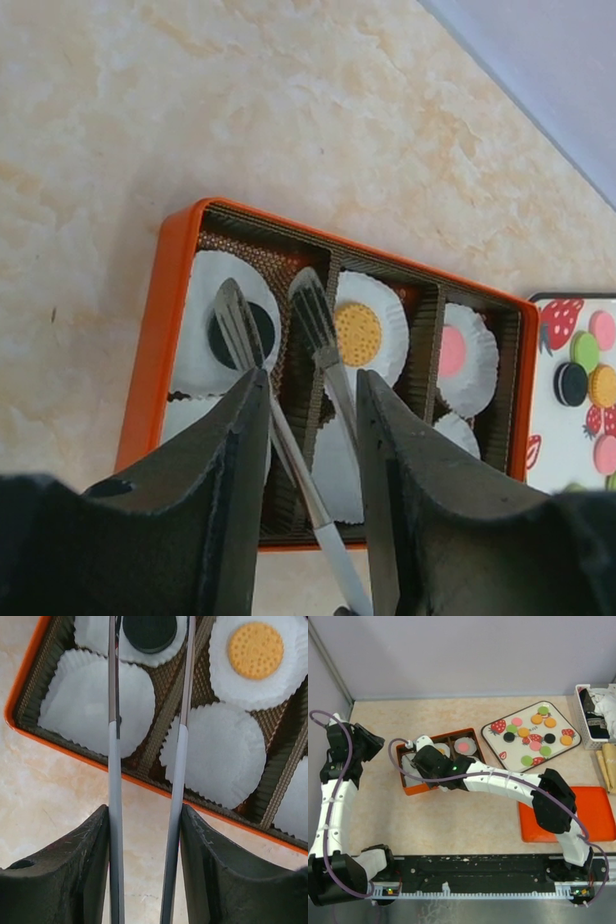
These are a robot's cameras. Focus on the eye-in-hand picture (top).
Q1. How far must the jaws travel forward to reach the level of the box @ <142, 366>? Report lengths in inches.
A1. 4.2 inches.

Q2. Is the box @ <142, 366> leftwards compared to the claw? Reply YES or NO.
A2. YES

